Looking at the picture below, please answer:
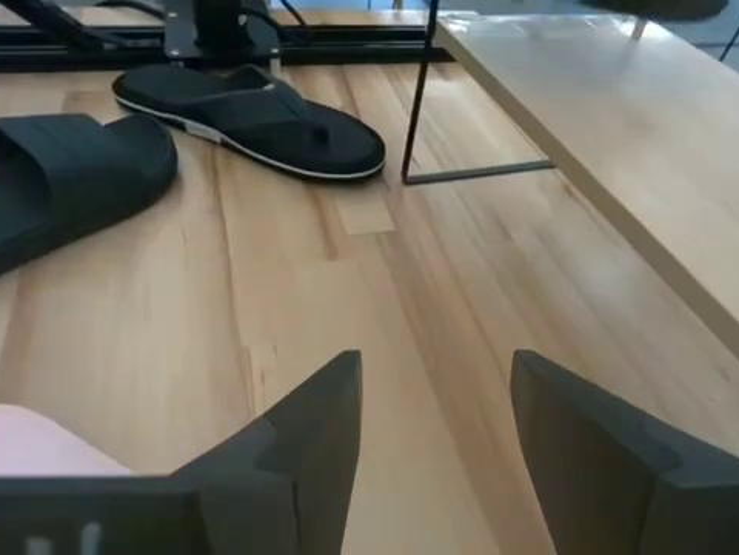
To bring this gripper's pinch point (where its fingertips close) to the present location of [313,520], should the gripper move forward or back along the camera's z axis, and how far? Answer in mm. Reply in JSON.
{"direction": "back", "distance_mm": 45}

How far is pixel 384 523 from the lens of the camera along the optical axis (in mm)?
254

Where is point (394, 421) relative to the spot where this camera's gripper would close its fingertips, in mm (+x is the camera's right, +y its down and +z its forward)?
(-1, 66, 185)

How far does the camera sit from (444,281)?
1.234ft

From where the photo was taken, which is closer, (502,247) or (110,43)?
(502,247)

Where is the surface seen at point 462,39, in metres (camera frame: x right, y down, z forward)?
(0.063, -0.159, 0.330)

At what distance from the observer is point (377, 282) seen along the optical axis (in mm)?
370

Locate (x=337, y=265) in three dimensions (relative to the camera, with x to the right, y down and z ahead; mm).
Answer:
(-23, -9, 379)

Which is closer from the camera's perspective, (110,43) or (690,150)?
(690,150)

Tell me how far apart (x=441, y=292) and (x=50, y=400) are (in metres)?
0.253

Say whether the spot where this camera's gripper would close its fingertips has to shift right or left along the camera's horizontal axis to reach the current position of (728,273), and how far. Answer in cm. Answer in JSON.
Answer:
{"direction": "right", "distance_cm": 13.0}

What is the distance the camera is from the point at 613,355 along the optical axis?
13.28 inches

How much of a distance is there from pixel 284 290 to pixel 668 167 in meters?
0.250

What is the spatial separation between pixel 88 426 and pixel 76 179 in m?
0.178

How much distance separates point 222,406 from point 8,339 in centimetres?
14.2

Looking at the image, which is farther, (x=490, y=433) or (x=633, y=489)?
(x=490, y=433)

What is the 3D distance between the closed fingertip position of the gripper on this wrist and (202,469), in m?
0.061

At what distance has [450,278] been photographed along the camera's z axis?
0.379 metres

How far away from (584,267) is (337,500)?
370 mm

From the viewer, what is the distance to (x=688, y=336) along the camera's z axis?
35.3 cm

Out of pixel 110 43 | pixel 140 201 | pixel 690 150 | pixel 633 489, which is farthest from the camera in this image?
pixel 110 43

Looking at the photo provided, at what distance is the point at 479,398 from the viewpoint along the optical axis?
30.7 centimetres

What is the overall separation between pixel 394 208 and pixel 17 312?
27.9 cm

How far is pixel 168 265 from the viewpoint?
36.7 centimetres

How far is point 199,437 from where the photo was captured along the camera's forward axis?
0.280 metres

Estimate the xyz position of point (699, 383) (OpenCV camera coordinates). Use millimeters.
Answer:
(225, 72, 325)

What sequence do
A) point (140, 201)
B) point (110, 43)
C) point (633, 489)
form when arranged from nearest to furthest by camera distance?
point (633, 489)
point (140, 201)
point (110, 43)
